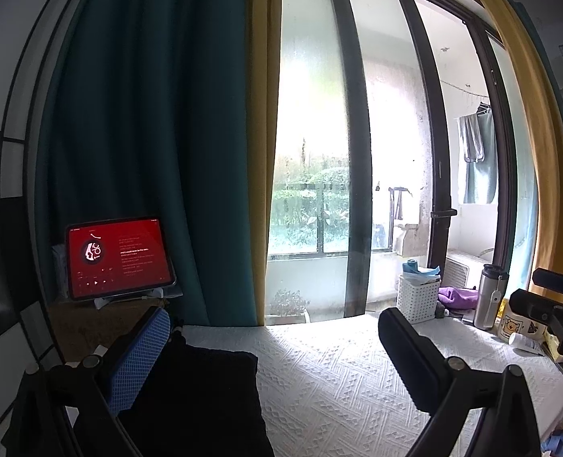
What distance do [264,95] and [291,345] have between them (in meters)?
0.549

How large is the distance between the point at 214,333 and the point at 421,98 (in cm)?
97.0

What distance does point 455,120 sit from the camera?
1599 millimetres

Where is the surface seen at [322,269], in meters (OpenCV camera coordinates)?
(0.121, 0.120, 0.720)

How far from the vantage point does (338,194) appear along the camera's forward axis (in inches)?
26.74

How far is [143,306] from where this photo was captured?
1.372ft

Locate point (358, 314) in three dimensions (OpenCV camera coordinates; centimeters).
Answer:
(25.4, 27.7, 74.4)

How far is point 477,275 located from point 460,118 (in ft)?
4.534

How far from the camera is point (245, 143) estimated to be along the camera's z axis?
46.3cm

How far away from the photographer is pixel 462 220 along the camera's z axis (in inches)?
86.57

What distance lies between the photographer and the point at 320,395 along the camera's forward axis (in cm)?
35.8

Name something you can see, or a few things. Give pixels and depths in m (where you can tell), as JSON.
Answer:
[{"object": "white basket", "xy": [418, 298], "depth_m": 0.559}, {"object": "folded black garment", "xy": [200, 411], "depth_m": 0.283}, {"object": "steel flask", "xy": [488, 296]}, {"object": "white textured cloth", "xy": [337, 391], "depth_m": 0.365}, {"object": "red screen", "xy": [118, 258], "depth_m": 0.440}]

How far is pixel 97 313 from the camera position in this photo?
367mm

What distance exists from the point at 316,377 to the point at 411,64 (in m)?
0.983

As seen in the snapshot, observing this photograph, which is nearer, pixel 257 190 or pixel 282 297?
pixel 257 190

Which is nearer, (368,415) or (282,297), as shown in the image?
(368,415)

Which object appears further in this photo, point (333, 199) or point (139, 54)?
point (333, 199)

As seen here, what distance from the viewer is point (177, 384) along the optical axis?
330 mm
